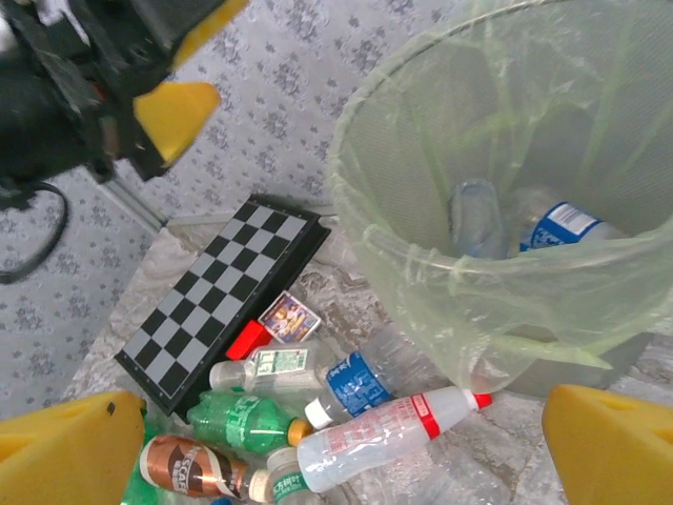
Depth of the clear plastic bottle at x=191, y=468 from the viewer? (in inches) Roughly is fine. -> 18
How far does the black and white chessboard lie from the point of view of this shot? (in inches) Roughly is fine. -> 26
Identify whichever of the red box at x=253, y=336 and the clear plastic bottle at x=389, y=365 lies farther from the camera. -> red box
